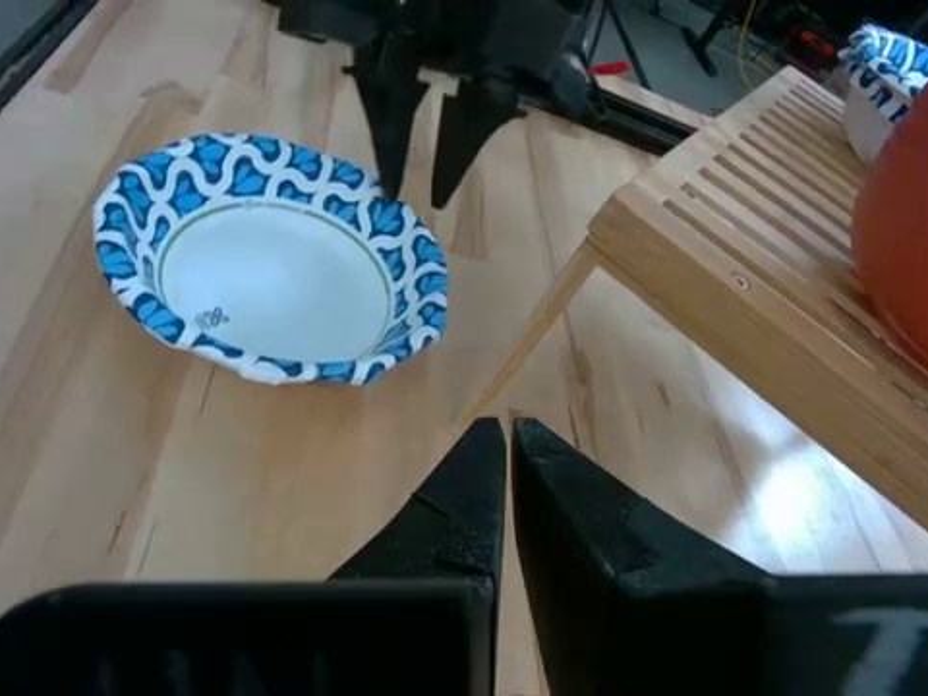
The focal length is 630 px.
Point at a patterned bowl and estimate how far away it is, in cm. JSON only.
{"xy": [275, 269], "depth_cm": 35.8}
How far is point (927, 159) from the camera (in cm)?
19.9
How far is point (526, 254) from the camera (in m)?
0.486
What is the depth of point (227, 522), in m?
0.264
